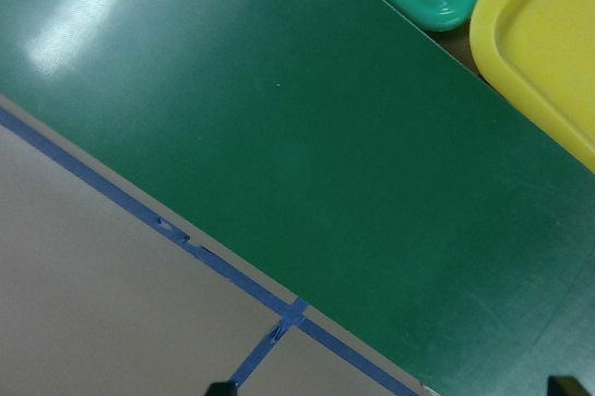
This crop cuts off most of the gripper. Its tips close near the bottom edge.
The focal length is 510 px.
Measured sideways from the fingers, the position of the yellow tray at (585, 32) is 13.2 cm right.
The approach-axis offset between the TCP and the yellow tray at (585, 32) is 17.2 cm.
